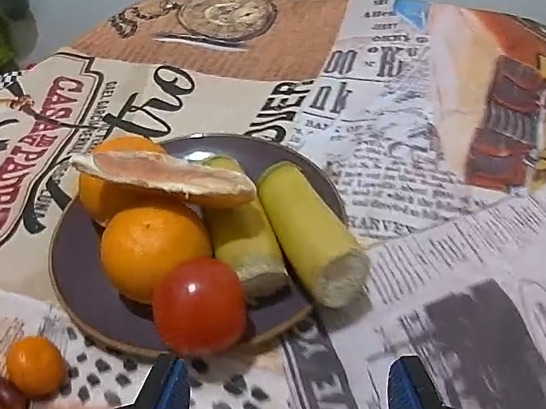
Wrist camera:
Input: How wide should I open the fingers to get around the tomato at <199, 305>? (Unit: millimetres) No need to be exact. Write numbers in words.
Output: Forty-six millimetres
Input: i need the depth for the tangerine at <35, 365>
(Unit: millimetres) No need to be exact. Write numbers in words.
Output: Two hundred thirty-three millimetres
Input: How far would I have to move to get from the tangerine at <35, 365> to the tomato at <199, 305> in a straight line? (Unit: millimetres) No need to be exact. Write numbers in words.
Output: One hundred one millimetres
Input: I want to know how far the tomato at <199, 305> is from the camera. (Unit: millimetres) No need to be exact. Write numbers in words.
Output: Two hundred twenty-five millimetres
